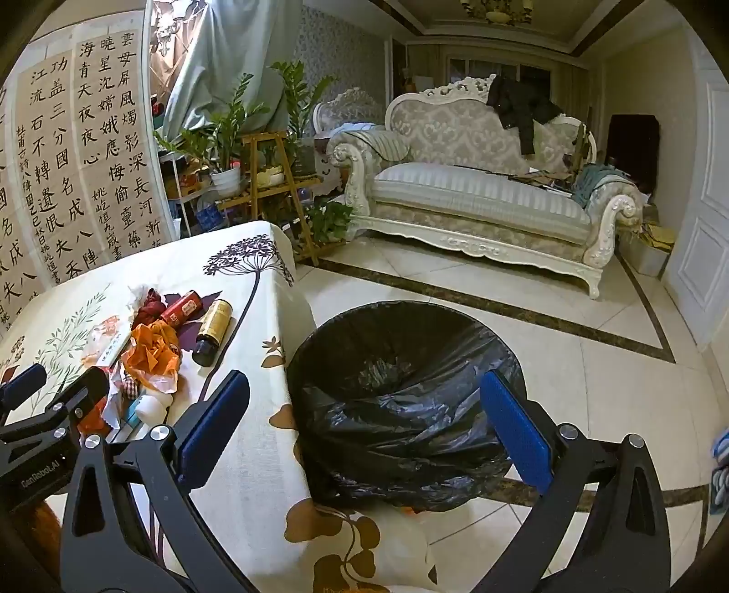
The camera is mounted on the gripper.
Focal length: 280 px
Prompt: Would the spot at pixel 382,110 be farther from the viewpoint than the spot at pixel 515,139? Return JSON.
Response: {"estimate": true}

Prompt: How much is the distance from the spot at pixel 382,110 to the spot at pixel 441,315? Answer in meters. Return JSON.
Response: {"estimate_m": 4.28}

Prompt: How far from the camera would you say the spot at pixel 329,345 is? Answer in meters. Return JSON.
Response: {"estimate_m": 0.37}

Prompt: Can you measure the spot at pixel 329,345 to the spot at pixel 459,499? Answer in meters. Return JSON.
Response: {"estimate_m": 0.25}

